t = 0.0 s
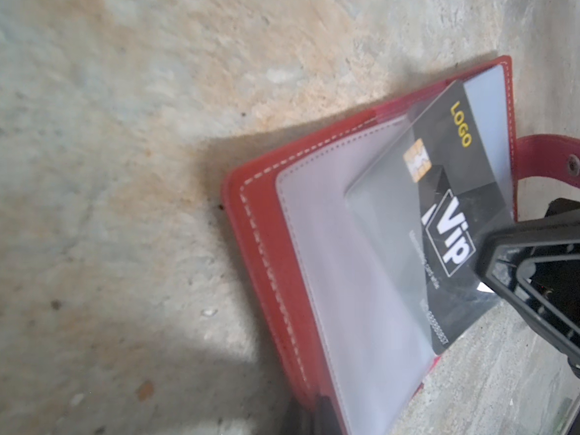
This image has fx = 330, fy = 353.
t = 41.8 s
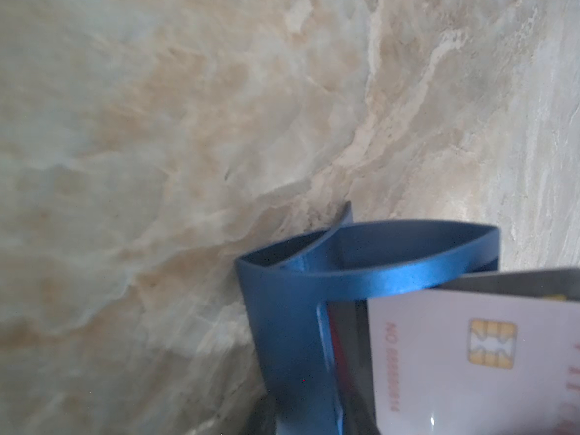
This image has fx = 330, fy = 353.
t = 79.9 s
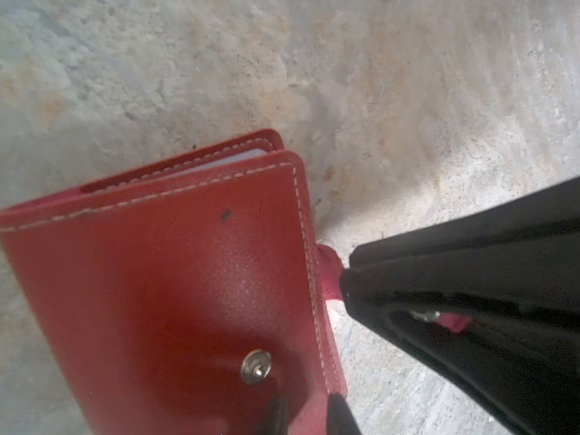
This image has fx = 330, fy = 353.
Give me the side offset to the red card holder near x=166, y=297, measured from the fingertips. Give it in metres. Left by 0.034 meters
